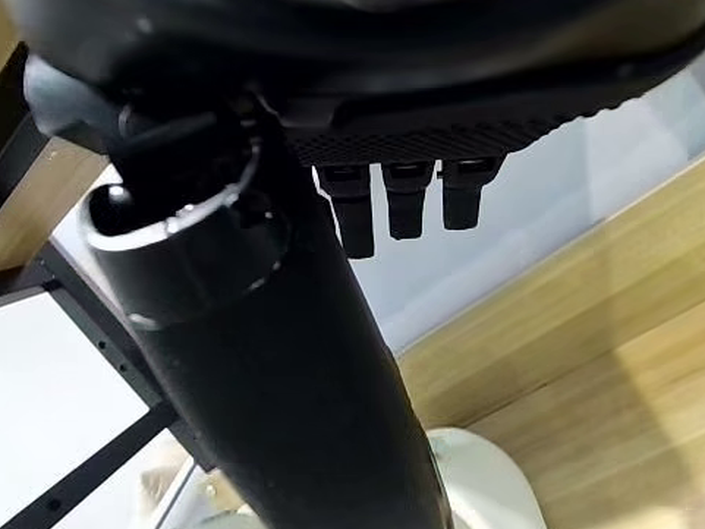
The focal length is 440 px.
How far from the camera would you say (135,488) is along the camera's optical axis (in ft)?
2.807

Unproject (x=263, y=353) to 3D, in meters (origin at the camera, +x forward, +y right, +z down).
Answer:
(0.060, -0.012, 0.012)

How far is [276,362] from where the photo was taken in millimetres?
61

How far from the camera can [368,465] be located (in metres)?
0.075

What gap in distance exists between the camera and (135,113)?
0.057m

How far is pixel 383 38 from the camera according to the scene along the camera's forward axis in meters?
0.048

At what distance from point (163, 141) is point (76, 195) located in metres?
0.400

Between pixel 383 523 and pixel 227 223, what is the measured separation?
2.56 inches

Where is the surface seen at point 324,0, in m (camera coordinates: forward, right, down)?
(0.046, -0.003, -0.027)

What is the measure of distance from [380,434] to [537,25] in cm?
6.3

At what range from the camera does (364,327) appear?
0.232 ft

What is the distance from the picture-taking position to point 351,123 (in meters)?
0.060

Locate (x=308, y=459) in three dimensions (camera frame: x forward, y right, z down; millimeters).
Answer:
(70, -7, 31)

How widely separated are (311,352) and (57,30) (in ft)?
0.160

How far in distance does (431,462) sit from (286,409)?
4.6cm

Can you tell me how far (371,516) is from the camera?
8.1cm

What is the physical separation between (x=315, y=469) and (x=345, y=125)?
0.176 ft

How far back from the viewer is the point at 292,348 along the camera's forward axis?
61 millimetres
